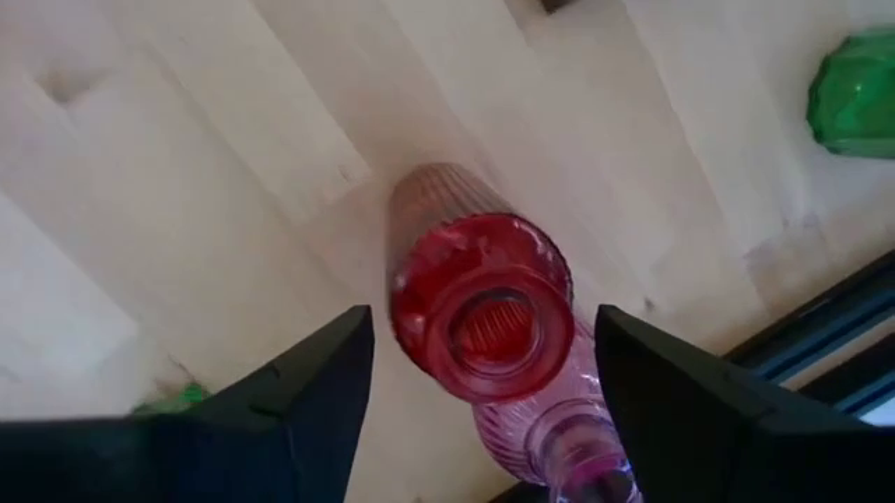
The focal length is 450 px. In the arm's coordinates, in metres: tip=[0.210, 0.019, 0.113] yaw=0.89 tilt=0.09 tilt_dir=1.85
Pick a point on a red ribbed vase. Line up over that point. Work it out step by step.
Red ribbed vase: pixel (480, 303)
Spot straight below the gripper: (491, 328)
Error right in the picture ≈ -0.003 m
Error up in the picture ≈ 0.005 m
Picture right, in the arm's axes = (cos(yaw), sin(yaw)) = (cos(0.89), sin(0.89)) = (0.629, 0.777)
Picture up, in the arm's axes = (-sin(yaw), cos(yaw)) = (-0.777, 0.629)
Move = error right × picture right + error up × picture up = -0.003 × (0.629, 0.777) + 0.005 × (-0.777, 0.629) = (-0.006, 0.001) m
New position = tip + move = (0.210, 0.019) + (-0.006, 0.001) = (0.204, 0.020) m
Distance to move = √((-0.006)² + 0.001²) = 0.006 m
Lined up before the move (within 0.02 m)? 0.006 < 0.02, so yes
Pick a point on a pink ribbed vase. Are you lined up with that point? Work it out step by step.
Pink ribbed vase: pixel (555, 429)
Spot straight below the gripper: (491, 328)
Error right in the picture ≈ 0.024 m
Error up in the picture ≈ -0.046 m
Picture right, in the arm's axes = (cos(yaw), sin(yaw)) = (cos(0.89), sin(0.89)) = (0.629, 0.777)
Picture up, in the arm's axes = (-sin(yaw), cos(yaw)) = (-0.777, 0.629)
Move = error right × picture right + error up × picture up = 0.024 × (0.629, 0.777) + (-0.046) × (-0.777, 0.629) = (0.051, -0.010) m
New position = tip + move = (0.210, 0.019) + (0.051, -0.010) = (0.261, 0.009) m
Distance to move = √(0.051² + (-0.010)²) = 0.052 m
Lined up (within 0.02 m)? 0.052 ≥ 0.02, so no
